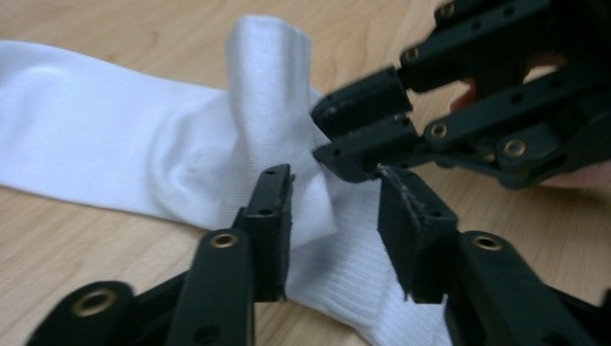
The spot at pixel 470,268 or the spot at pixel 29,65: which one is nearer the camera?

the spot at pixel 470,268

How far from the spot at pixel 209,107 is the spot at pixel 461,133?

12.9cm

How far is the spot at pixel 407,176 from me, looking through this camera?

9.3cm

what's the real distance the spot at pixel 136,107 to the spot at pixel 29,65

6.8cm

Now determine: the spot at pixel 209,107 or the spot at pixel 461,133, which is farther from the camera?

the spot at pixel 209,107

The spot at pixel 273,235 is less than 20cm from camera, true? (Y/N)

Y

